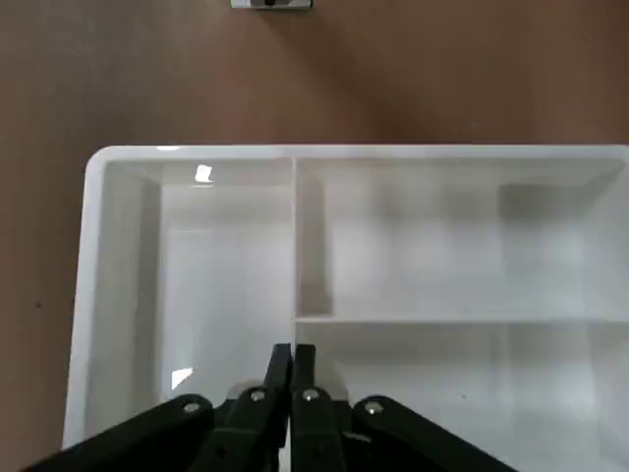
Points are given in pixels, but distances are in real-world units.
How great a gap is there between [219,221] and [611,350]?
0.193 meters

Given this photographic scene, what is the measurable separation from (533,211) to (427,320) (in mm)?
77

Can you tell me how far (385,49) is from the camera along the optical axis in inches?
15.08

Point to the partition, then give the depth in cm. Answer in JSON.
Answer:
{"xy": [442, 246], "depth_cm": 19.2}

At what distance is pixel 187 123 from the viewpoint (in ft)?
1.157

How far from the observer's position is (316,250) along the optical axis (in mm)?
190

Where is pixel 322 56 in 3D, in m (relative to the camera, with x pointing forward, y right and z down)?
(0.375, 0.007, -0.183)

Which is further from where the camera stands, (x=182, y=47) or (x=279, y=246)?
(x=182, y=47)

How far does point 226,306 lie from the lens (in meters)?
0.185

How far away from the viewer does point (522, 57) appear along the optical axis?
0.399 metres

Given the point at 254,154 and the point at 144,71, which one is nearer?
the point at 254,154

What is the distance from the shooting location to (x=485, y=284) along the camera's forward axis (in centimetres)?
19.0

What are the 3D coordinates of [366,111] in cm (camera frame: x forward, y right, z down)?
(37.2, 4.9, -12.7)

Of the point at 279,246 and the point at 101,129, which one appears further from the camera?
the point at 101,129

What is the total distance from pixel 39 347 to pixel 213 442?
317 millimetres

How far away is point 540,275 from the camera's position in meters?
0.190

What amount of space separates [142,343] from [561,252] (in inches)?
8.30

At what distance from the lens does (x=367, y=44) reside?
0.382m
